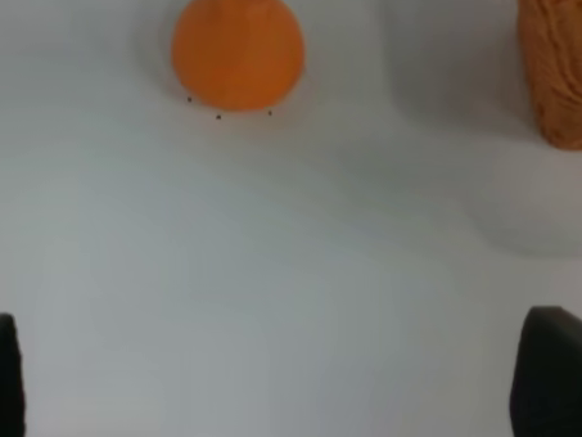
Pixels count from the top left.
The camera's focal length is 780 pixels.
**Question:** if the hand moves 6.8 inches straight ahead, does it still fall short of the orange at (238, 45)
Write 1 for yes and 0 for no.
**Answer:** 1

